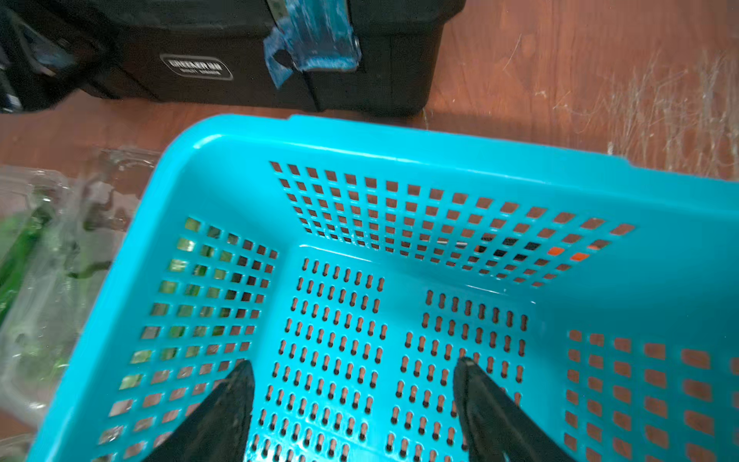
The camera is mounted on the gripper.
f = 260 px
Identify whether the teal perforated basket located at (400, 136) is left or right of the gripper in the image.
=> right
Identify whether the black toolbox located at (223, 91) is left or right of the gripper in the image.
=> left
Ignoring left-right and up-down, how far ahead of the fingers along the tool axis is the black toolbox located at (223, 91), in millimetres?
=> 206 millimetres
By how much should the gripper move forward to bring its tips level with the teal perforated basket located at (400, 136), in millimetres?
=> 49 millimetres
Vertical misalignment, gripper frame, to the teal perforated basket located at (400, 136): how much and which way, in millimetres?
=> up 72 millimetres
